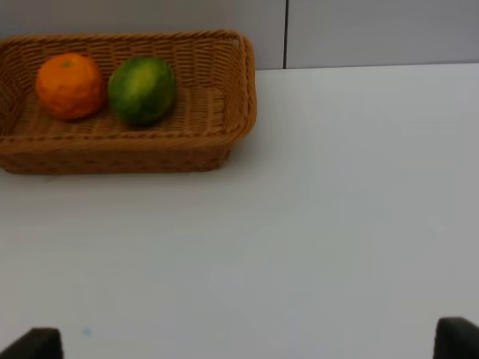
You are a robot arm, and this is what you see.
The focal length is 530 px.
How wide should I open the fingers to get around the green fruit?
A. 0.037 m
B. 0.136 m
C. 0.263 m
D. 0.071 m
D. 0.071 m

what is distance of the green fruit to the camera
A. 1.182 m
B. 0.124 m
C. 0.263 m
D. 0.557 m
D. 0.557 m

